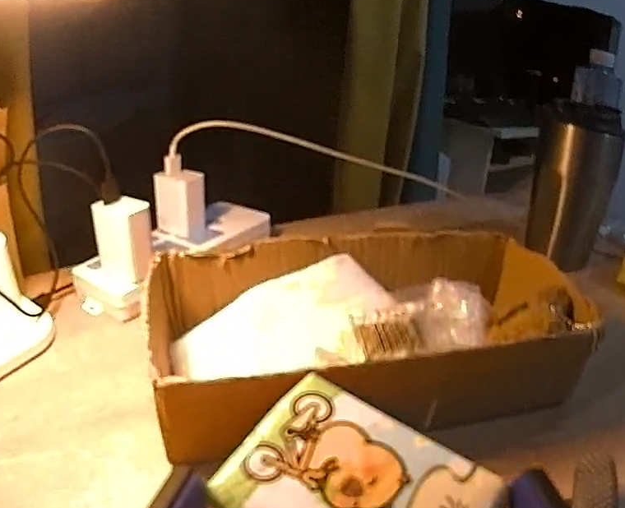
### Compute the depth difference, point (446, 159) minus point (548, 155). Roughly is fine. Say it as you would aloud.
Eighty-five centimetres.

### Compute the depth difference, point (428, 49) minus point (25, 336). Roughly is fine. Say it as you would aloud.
Seventy-two centimetres.

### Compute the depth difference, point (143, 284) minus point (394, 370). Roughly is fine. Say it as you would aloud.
Fourteen centimetres.

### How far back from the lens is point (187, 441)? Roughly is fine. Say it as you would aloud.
Twenty-three centimetres.

